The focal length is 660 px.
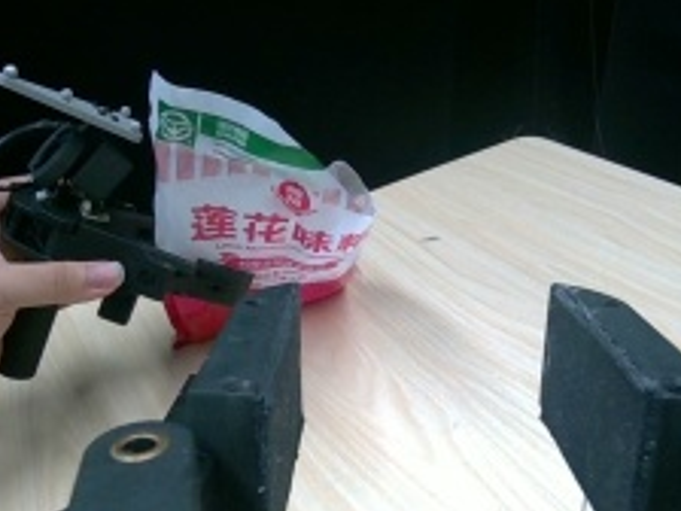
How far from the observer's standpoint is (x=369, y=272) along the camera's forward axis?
1.680 feet

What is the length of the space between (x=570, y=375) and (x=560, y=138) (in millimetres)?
1584

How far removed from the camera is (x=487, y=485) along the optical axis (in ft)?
1.072

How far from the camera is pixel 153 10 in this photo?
44.52 inches

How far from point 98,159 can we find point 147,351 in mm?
162

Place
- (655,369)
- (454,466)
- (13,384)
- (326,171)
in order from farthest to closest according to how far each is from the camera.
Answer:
(13,384), (326,171), (454,466), (655,369)

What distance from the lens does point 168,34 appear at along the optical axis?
1162 mm

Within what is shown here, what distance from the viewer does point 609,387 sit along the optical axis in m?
0.078

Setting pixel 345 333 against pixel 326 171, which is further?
pixel 345 333

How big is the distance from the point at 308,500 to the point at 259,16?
3.538ft

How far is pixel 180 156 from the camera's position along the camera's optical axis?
35.1cm

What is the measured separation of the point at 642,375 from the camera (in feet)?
0.236

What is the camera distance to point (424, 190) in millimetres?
621

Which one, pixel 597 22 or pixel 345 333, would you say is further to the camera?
pixel 597 22

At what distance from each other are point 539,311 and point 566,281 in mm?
43

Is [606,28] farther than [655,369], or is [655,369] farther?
[606,28]

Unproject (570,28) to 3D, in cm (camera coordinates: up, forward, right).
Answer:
(49.7, 145.8, 50.5)

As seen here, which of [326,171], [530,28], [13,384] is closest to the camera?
[326,171]

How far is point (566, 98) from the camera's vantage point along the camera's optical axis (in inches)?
60.56

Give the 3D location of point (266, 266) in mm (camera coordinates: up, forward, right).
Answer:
(-7, 407, -45)

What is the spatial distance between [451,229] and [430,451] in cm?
24.2

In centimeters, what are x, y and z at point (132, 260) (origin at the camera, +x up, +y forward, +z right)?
(-0.3, 35.6, -11.0)
